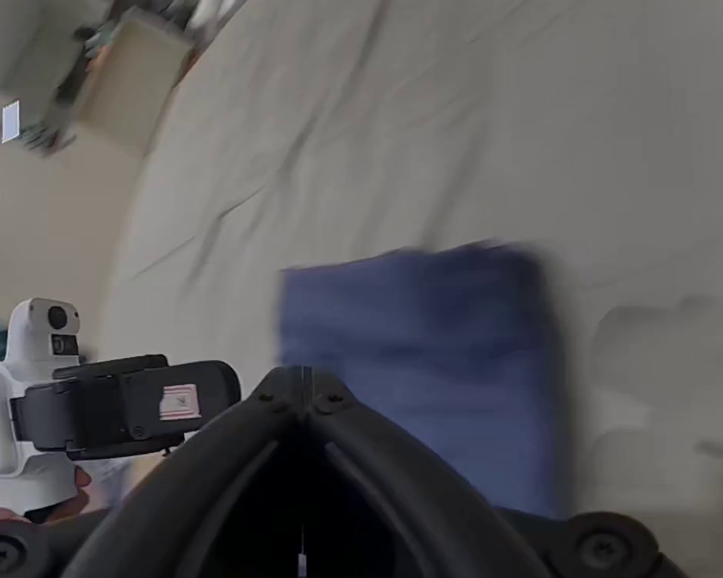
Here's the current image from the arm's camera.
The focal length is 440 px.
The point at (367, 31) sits 46.5 centimetres from the camera.
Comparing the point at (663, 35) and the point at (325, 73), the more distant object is the point at (325, 73).
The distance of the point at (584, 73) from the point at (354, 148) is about 24.7 centimetres.
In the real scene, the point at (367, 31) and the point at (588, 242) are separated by 39.7 centimetres, point to point.
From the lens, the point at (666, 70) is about 17.9 centimetres away.
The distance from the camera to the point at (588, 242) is 21.0 centimetres.
